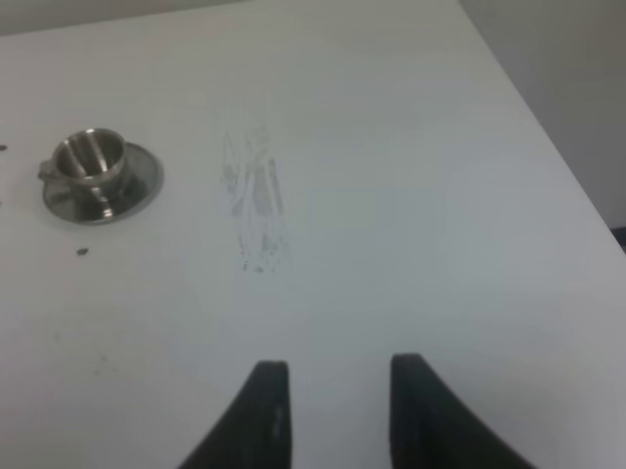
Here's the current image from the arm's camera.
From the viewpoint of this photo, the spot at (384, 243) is 17.5 inches away.
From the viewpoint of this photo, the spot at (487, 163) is 19.6 inches away.
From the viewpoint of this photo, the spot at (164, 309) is 16.2 inches away.
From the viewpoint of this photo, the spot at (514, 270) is 16.7 inches away.
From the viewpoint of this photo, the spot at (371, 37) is 24.5 inches away.
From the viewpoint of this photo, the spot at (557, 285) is 16.3 inches away.
